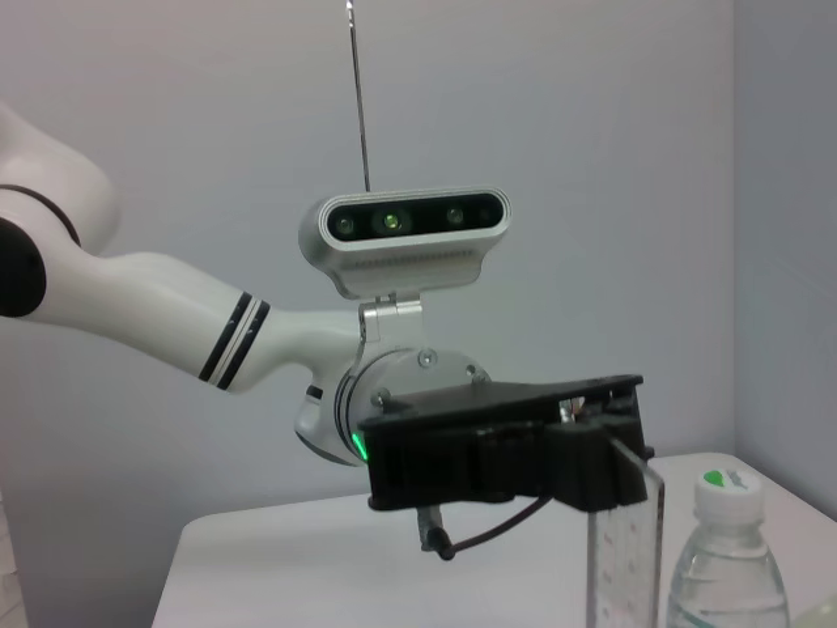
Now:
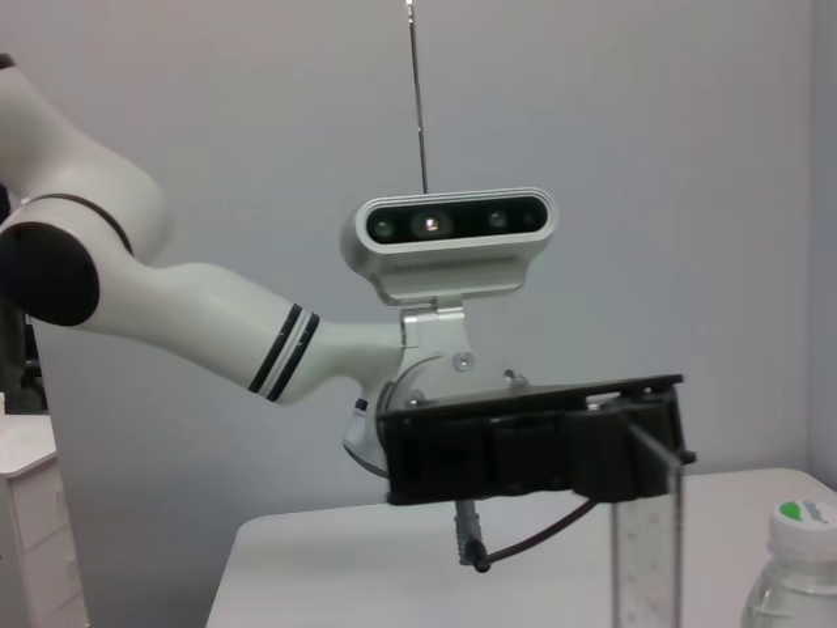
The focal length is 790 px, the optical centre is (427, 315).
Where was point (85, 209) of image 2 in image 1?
[31, 200]
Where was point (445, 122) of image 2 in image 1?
[388, 121]
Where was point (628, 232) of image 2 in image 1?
[565, 229]
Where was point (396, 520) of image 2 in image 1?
[343, 512]
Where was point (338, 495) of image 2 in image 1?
[284, 490]
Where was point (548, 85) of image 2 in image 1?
[487, 87]
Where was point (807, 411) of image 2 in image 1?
[734, 399]
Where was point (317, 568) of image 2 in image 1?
[264, 561]
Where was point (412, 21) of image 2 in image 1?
[353, 25]
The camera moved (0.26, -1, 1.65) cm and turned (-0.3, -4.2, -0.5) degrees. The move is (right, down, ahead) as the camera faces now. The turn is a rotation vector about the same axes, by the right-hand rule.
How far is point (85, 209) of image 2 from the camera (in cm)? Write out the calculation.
Match in image 1: (31, 200)
Lens distortion: small
With the camera's turn undone = (31, 200) rotated by (0.3, 4.2, 0.5) degrees = (102, 197)
Disparity in x = 102 - 85 = 17 px
Pixels from centre = 102 - 427 = -325 px
Depth = (focal length * move right - pixels from centre * move ahead) / disparity = (790 * 0.26 - (-325) * 1.65) / 17 = (205.4 - (-536.25)) / 17 = 741.65 / 17 = 43.6 cm
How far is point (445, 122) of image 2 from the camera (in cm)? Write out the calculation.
Match in image 1: (388, 121)
Lens distortion: small
With the camera's turn undone = (388, 121) rotated by (0.3, 4.2, 0.5) degrees = (448, 117)
Disparity in y = 117 - 122 = -5 px, too small to triangulate
Depth: about 77.4 cm
